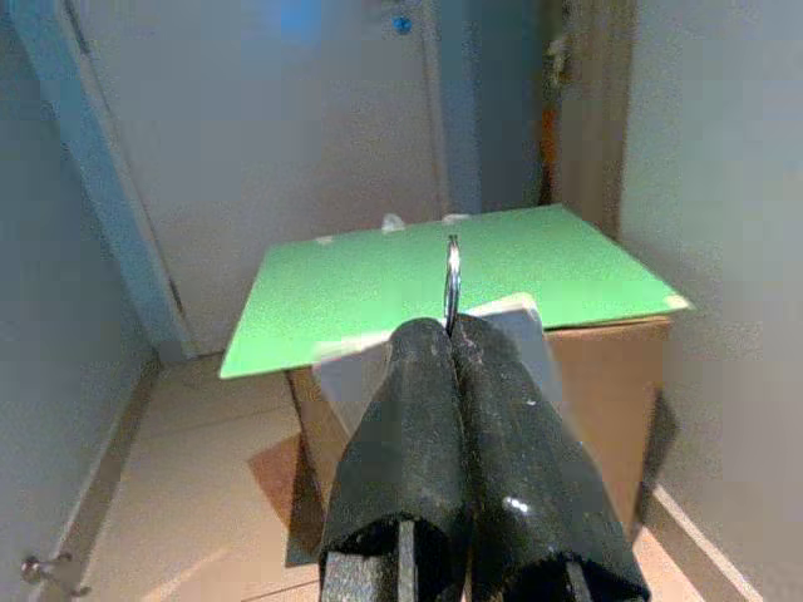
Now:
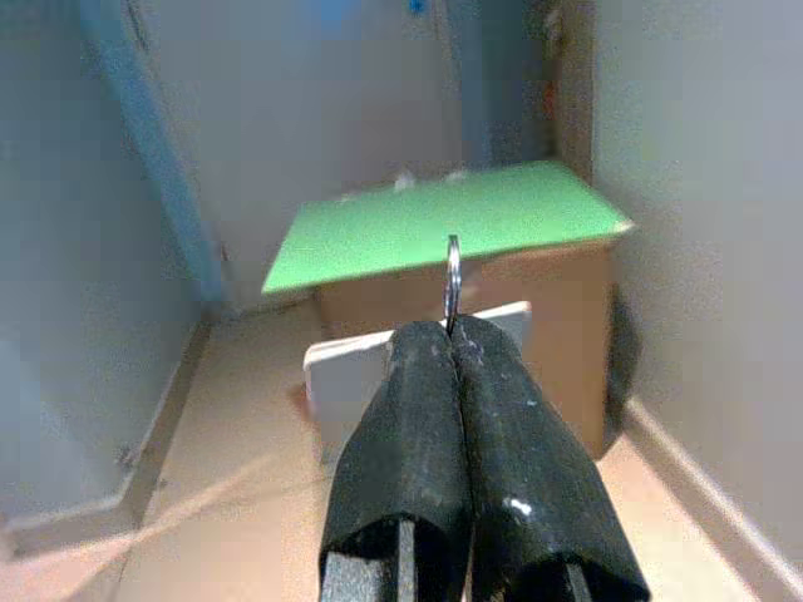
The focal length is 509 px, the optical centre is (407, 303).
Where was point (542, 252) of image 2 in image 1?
[578, 329]
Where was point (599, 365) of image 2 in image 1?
[632, 457]
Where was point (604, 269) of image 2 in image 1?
[650, 350]
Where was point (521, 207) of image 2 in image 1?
[540, 265]
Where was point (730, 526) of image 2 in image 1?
out of view
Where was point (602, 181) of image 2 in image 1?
[631, 235]
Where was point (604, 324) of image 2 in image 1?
[643, 412]
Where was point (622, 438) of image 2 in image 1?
[644, 529]
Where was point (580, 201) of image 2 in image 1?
[610, 260]
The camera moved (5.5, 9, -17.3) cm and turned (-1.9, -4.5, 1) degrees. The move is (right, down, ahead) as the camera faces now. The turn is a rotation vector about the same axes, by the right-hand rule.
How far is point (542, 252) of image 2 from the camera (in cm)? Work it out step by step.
Same point in image 1: (578, 329)
Lens distortion: small
Corrected for the turn = (578, 329) rotated by (1.9, 4.5, -1) degrees = (624, 309)
Parallax in x = 624 - 542 = 82 px
Pixels from centre = 624 - 407 = 217 px
Depth = (focal length * move right - pixels from centre * move ahead) / parallax = (509 * 5.5 - 217 * (-17.3)) / 82 = (2799.5 - (-3754.1)) / 82 = 6553.6 / 82 = 79.9 cm
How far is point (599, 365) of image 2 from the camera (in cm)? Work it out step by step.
Same point in image 1: (632, 457)
Lens distortion: small
Corrected for the turn = (632, 457) rotated by (1.9, 4.5, -1) degrees = (682, 440)
Parallax in x = 682 - 599 = 83 px
Pixels from centre = 682 - 407 = 275 px
Depth = (focal length * move right - pixels from centre * move ahead) / parallax = (509 * 5.5 - 275 * (-17.3)) / 83 = (2799.5 - (-4757.5)) / 83 = 7557 / 83 = 91.0 cm
